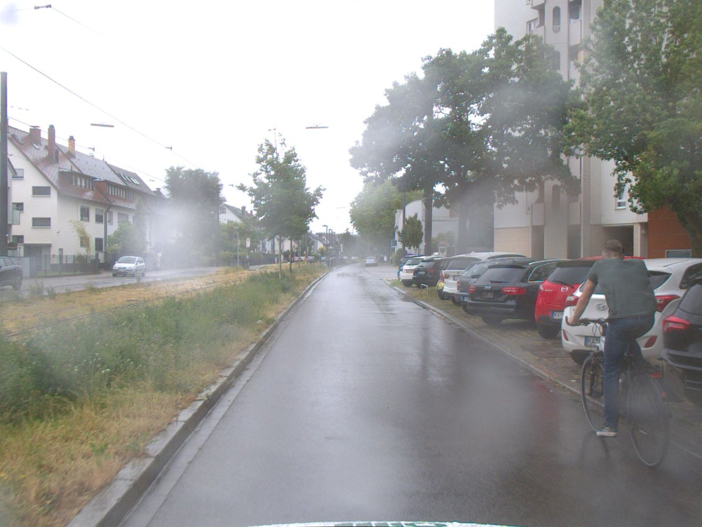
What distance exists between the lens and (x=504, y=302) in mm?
15063

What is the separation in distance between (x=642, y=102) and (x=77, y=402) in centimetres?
1875

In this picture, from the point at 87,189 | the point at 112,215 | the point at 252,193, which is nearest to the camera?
the point at 252,193

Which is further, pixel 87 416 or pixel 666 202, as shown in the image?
pixel 666 202

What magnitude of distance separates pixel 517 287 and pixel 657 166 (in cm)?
925

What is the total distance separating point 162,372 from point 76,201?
204 ft

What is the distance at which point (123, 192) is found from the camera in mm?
79323

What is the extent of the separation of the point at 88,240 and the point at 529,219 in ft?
115

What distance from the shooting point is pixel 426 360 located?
11.0 metres

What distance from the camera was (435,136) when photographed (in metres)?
25.3

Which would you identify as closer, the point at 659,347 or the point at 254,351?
the point at 659,347

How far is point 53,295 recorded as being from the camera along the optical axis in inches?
1012

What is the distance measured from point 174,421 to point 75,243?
6302 cm

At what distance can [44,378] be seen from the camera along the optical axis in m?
6.39

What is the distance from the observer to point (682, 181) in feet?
72.5

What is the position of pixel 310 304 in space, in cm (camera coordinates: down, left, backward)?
(124, 128, -2260)

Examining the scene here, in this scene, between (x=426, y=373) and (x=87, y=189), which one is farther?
(x=87, y=189)

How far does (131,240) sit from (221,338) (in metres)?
57.5

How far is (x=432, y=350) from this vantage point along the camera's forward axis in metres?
11.9

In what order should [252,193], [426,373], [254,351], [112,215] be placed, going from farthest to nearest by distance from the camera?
1. [112,215]
2. [252,193]
3. [254,351]
4. [426,373]

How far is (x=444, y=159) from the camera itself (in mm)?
28597

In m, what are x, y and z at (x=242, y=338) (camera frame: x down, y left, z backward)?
(1.14, 1.72, -11.28)

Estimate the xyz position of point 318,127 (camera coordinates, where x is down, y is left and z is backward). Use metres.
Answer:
(-7.43, 1.85, -40.55)
